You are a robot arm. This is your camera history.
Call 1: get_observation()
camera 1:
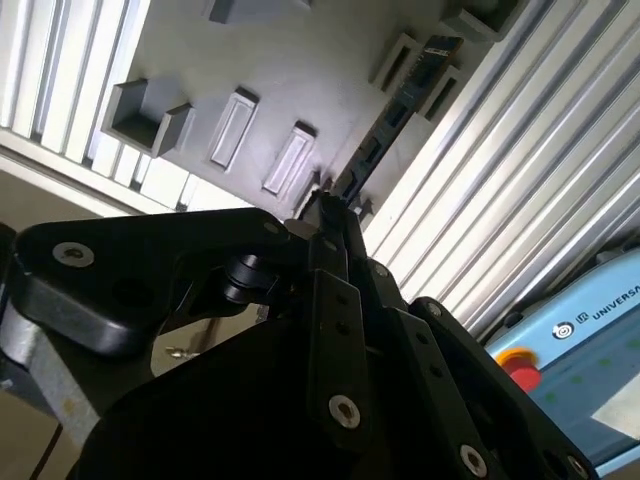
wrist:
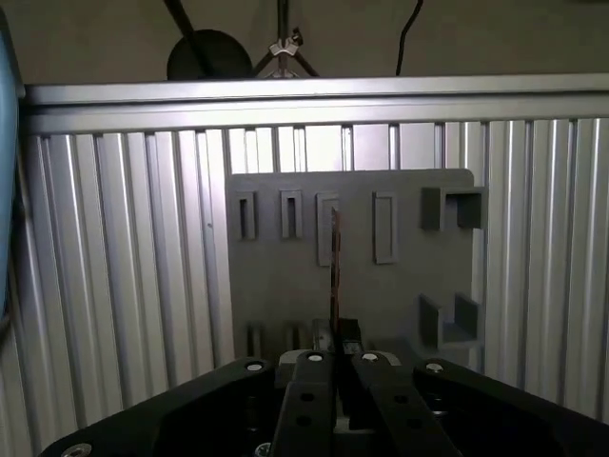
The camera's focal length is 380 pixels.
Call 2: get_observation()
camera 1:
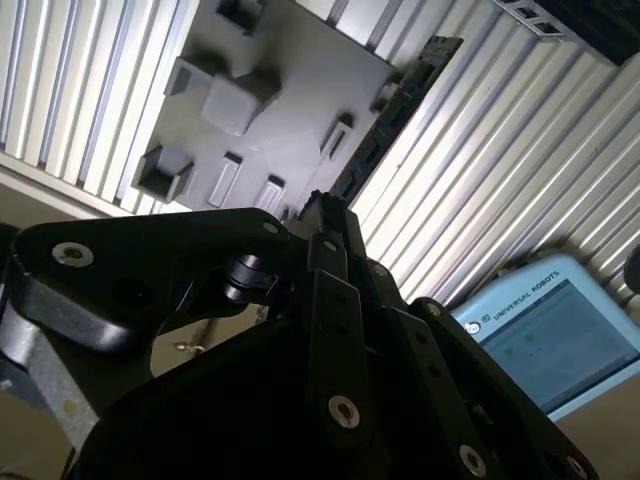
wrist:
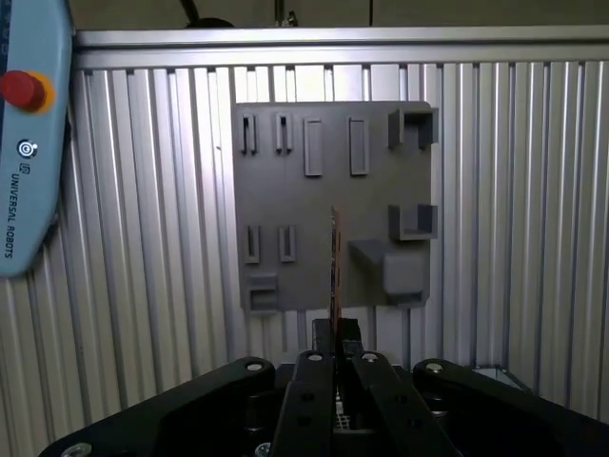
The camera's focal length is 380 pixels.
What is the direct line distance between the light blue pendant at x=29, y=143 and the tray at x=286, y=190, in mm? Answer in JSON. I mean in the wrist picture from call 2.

{"result_mm": 236}

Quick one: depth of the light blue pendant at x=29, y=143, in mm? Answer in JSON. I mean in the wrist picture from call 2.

{"result_mm": 331}

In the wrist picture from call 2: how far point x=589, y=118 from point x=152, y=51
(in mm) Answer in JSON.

{"result_mm": 471}

